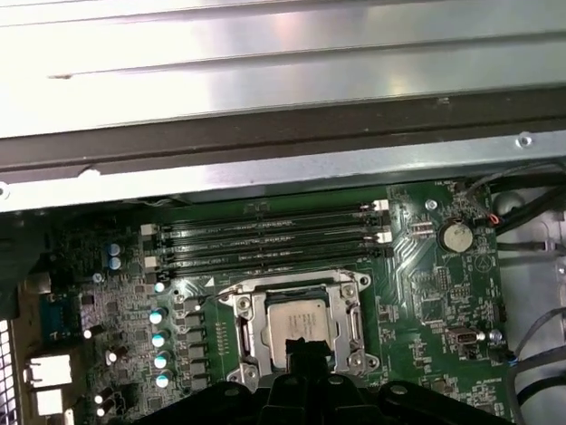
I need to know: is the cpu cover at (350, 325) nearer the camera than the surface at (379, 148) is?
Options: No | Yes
No
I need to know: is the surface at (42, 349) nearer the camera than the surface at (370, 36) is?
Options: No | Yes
Yes
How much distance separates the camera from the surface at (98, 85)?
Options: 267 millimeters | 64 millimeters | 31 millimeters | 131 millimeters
267 millimeters
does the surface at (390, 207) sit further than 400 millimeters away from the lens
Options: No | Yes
No
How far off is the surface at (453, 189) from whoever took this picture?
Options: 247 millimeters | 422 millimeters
247 millimeters
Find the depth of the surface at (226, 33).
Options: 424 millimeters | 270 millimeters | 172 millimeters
270 millimeters
